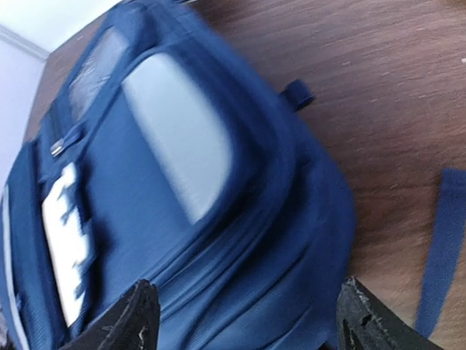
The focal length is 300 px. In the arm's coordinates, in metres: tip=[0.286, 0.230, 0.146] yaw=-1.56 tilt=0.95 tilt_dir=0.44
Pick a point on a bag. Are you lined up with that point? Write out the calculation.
Bag: pixel (168, 172)
Going straight down, the gripper lands at: (280, 288)
Offset right in the image ≈ -0.042 m
Offset up in the image ≈ 0.053 m
Image right, in the arm's axes = (cos(yaw), sin(yaw)) = (cos(-1.56), sin(-1.56)) = (0.011, -1.000)
Image up, in the arm's axes = (-sin(yaw), cos(yaw)) = (1.000, 0.011)
Move = offset right × image right + offset up × image up = -0.042 × (0.011, -1.000) + 0.053 × (1.000, 0.011) = (0.053, 0.043) m
New position = tip + move = (0.286, 0.230) + (0.053, 0.043) = (0.339, 0.273) m
Distance to move = √(0.053² + 0.043²) = 0.068 m
Lined up (within 0.02 m)? 0.068 ≥ 0.02, so no
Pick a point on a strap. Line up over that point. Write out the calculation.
Strap: pixel (455, 192)
Going straight down, the gripper lands at: (280, 288)
Offset right in the image ≈ 0.092 m
Offset up in the image ≈ 0.044 m
Image right, in the arm's axes = (cos(yaw), sin(yaw)) = (cos(-1.56), sin(-1.56)) = (0.011, -1.000)
Image up, in the arm's axes = (-sin(yaw), cos(yaw)) = (1.000, 0.011)
Move = offset right × image right + offset up × image up = 0.092 × (0.011, -1.000) + 0.044 × (1.000, 0.011) = (0.045, -0.092) m
New position = tip + move = (0.286, 0.230) + (0.045, -0.092) = (0.331, 0.138) m
Distance to move = √(0.045² + (-0.092)²) = 0.102 m
Lined up before the move (within 0.02 m)? 0.102 ≥ 0.02, so no
